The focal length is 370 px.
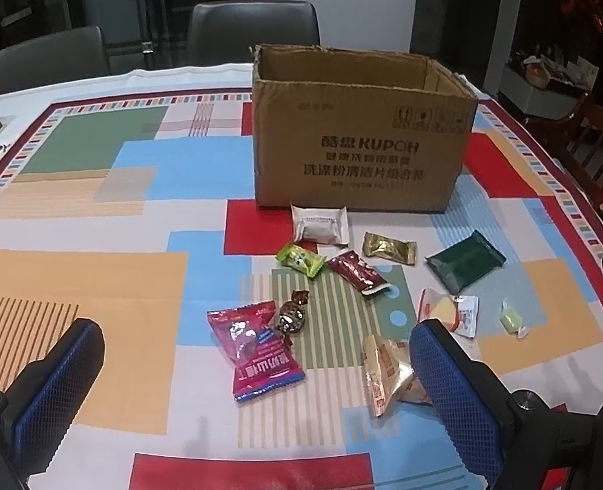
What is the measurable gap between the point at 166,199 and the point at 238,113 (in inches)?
9.54

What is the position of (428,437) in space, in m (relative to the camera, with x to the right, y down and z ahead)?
(0.104, 0.152, 0.254)

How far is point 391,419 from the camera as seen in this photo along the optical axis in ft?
0.870

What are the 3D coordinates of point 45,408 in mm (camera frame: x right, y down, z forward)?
(-58, 40, 65)

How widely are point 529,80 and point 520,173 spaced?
2.027 metres

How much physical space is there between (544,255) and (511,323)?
0.140 metres

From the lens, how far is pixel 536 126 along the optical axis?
2.571 feet

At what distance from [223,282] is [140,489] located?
0.204m

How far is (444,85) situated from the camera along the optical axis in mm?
405

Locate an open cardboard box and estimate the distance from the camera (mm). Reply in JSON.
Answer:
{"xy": [358, 150], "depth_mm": 367}

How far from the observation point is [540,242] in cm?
41.5

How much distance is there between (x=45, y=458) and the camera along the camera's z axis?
0.200 ft

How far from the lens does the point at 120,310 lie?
31.5 cm

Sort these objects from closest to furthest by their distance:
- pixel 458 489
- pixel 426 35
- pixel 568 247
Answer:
pixel 458 489 < pixel 568 247 < pixel 426 35

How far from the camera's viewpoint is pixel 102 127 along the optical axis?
0.550m

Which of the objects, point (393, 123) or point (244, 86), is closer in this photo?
point (393, 123)

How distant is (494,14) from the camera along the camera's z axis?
7.170 feet

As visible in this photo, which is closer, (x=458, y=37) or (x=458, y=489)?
(x=458, y=489)
